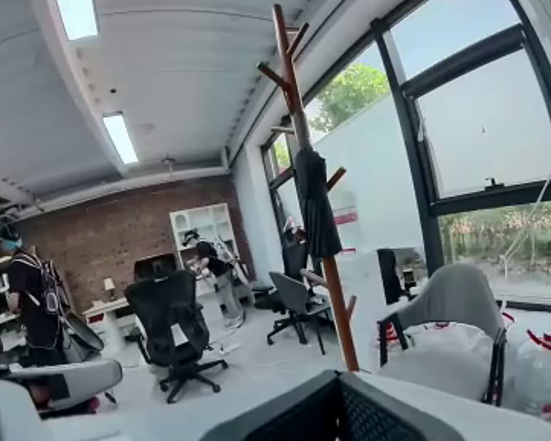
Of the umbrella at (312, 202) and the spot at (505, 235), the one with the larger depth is the spot at (505, 235).
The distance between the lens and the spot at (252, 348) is 7.3 feet.
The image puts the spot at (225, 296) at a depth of 10.9 feet.
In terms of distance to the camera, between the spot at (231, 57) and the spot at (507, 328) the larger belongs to the spot at (231, 57).
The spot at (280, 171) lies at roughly 11.6 feet from the camera.
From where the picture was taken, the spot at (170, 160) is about 11.2 feet away.
